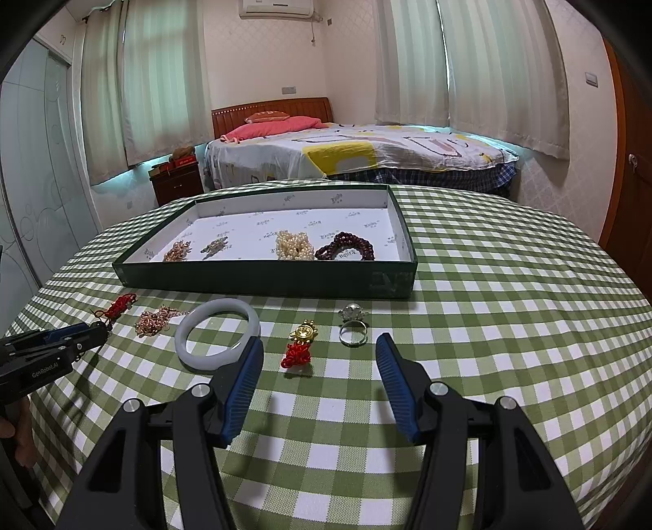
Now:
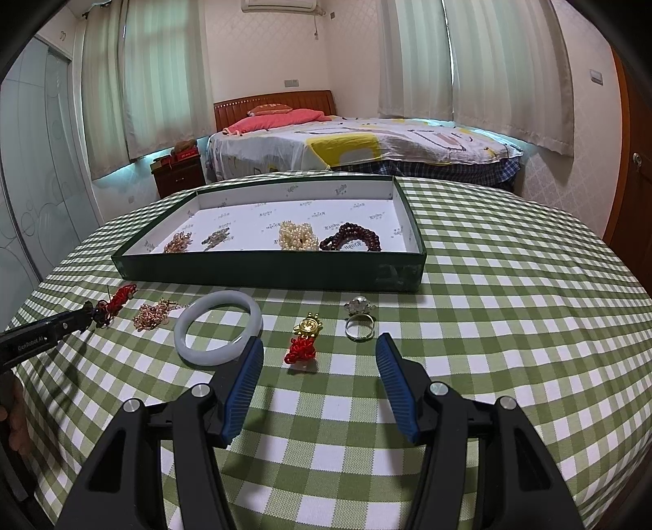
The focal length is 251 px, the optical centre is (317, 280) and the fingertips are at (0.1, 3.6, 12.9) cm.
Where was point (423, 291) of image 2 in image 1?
[415, 298]
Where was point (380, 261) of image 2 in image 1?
[374, 269]
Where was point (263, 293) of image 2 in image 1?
[261, 301]
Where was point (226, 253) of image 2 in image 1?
[225, 262]
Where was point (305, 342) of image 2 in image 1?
[301, 347]
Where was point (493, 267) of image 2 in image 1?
[485, 273]
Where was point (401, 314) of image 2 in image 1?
[394, 320]
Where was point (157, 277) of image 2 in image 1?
[158, 285]
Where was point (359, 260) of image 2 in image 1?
[353, 268]
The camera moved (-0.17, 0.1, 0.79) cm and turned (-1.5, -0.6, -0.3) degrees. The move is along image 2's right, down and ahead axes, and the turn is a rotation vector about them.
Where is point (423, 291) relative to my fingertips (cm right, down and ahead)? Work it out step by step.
Same point in image 1: (415, 298)
Lens distortion: small
Without the rotation = (415, 298) rotated by (1.5, 0.6, 0.3) degrees = (418, 292)
Disparity in x = 418 - 423 = -5 px, too small to triangulate
Depth by eye ~ 18.7 cm
Right of the camera ~ 8.5 cm
Down from the camera ~ 0.9 cm
From the fingertips = (right, down, depth) - fingertips = (8.5, 0.9, 18.7) - (0.1, 3.6, 12.9) = (8.4, -2.7, 5.8) cm
Between the fingers? no
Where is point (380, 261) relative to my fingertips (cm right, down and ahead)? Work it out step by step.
Same point in image 1: (374, 269)
Lens distortion: small
Without the rotation = (374, 269) rotated by (1.5, 0.6, 0.3) degrees = (377, 263)
Disparity in x = 377 - 380 = -3 px, too small to triangulate
Depth by eye ~ 17.3 cm
Right of the camera ~ 4.5 cm
Down from the camera ~ -1.3 cm
From the fingertips = (right, down, depth) - fingertips = (4.5, -1.3, 17.3) - (0.1, 3.6, 12.9) = (4.4, -4.9, 4.4) cm
Between the fingers? no
